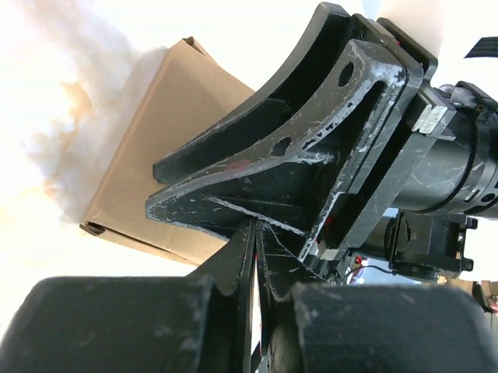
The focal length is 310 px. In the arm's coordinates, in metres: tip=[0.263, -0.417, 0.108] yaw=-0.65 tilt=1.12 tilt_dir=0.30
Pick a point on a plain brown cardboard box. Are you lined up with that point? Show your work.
Plain brown cardboard box: at (191, 93)
Where the gripper would land, going straight down: (254, 226)
Offset right in the picture ≈ 0.010 m (measured in the arm's xy plane; from this camera angle, the point appears left of the landing spot)
Offset up in the picture ≈ 0.076 m
Picture right, in the arm's axes = (cos(yaw), sin(yaw)) = (cos(-0.65), sin(-0.65)) = (0.796, -0.605)
Picture up, in the arm's axes = (-sin(yaw), cos(yaw)) = (0.605, 0.796)
Move = offset right * picture right + offset up * picture up = 0.010 * (0.796, -0.605) + 0.076 * (0.605, 0.796) = (0.054, 0.054) m
Target = tip + move = (0.263, -0.417) + (0.054, 0.054) = (0.317, -0.363) m
Distance to move = sqrt(0.054^2 + 0.054^2) = 0.076 m
Lined up (within 0.02 m)? 0.076 >= 0.02, so no
